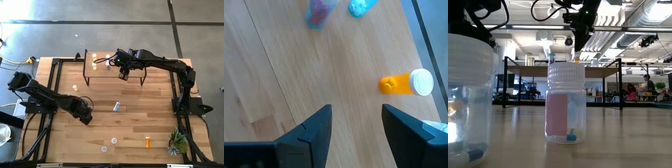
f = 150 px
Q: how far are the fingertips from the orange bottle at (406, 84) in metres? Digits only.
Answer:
0.070
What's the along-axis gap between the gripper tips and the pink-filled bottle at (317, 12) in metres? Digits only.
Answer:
0.059
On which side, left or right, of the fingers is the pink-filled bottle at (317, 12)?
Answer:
left
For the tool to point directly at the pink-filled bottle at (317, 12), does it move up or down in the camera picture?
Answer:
up
